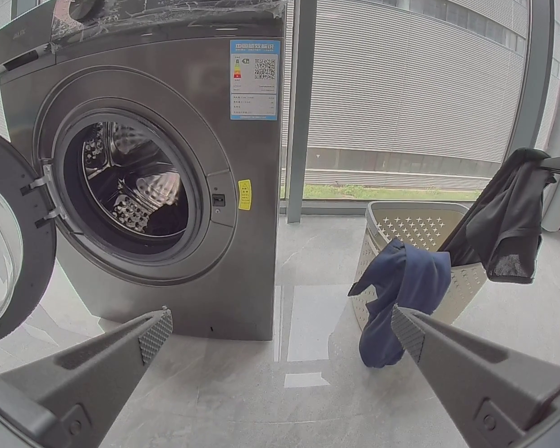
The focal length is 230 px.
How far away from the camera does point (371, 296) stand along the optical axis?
0.616 m

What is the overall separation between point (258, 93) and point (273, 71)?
0.119 ft

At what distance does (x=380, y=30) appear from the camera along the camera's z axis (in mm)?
813

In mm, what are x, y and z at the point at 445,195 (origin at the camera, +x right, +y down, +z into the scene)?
(1101, -161, 1358)

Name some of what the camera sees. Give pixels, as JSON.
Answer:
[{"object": "drum", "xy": [134, 188]}]

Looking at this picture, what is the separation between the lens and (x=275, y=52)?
0.257 metres

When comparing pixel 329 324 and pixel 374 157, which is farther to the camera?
pixel 374 157

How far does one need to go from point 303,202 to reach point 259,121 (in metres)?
0.967

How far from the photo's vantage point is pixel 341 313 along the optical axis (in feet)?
2.468

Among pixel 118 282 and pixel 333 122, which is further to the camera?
pixel 333 122

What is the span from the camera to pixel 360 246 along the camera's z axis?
3.439ft

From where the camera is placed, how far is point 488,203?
35.3cm

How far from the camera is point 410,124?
1084 mm

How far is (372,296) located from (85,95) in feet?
2.537

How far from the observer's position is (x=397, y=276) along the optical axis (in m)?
0.455

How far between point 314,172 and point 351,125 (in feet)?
1.037

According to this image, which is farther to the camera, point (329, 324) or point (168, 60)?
point (329, 324)

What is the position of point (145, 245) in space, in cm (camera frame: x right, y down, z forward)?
(-30.9, 5.7, 50.0)
